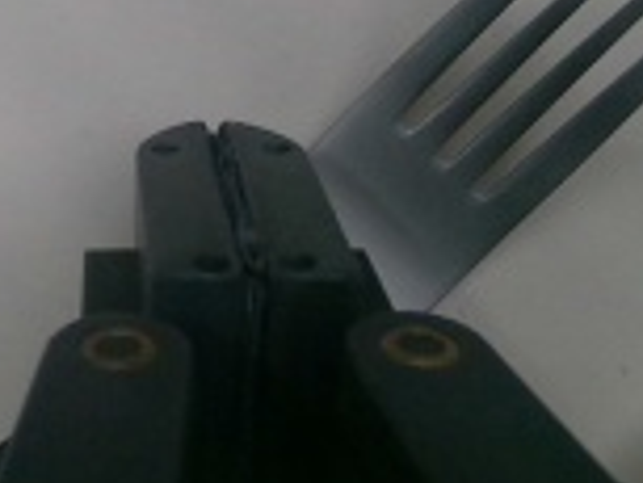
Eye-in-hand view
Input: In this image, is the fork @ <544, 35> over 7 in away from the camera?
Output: No.
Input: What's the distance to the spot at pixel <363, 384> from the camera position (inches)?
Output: 2.7 in.
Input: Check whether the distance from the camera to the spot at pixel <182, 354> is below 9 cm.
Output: Yes.
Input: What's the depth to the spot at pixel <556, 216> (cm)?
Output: 12.1 cm.
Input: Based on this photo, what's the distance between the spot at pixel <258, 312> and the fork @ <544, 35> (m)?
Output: 0.061 m.
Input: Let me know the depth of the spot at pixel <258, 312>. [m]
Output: 0.078 m.
